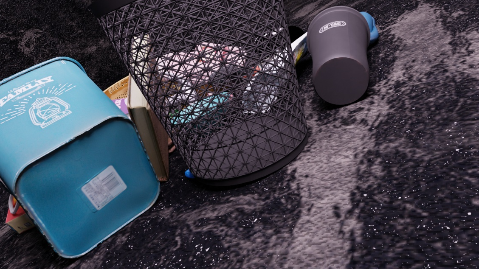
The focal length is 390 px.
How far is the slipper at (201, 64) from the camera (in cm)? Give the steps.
Opposite edges: (160, 75), (243, 50)
Actual size across the view ≈ 19.4 cm
Size in the image = √((243 − 160)² + (75 − 50)²) = 87 px
Depth = focal length × actual size ÷ size in the image = 390 × 19.4 ÷ 87 = 87.0 cm
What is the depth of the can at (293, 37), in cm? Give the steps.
Opposite edges: (271, 30), (297, 61)
Actual size across the view ≈ 10.0 cm
Size in the image = √((297 − 271)² + (61 − 30)²) = 40 px
Depth = focal length × actual size ÷ size in the image = 390 × 10.0 ÷ 40 = 97.5 cm
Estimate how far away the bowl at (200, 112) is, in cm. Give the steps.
Opposite edges: (170, 121), (232, 98)
Actual size across the view ≈ 12.2 cm
Size in the image = √((232 − 170)² + (121 − 98)²) = 66 px
Depth = focal length × actual size ÷ size in the image = 390 × 12.2 ÷ 66 = 72.1 cm
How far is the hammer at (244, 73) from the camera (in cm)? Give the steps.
Opposite edges: (207, 72), (278, 78)
Actual size across the view ≈ 13.4 cm
Size in the image = √((278 − 207)² + (78 − 72)²) = 71 px
Depth = focal length × actual size ÷ size in the image = 390 × 13.4 ÷ 71 = 73.6 cm
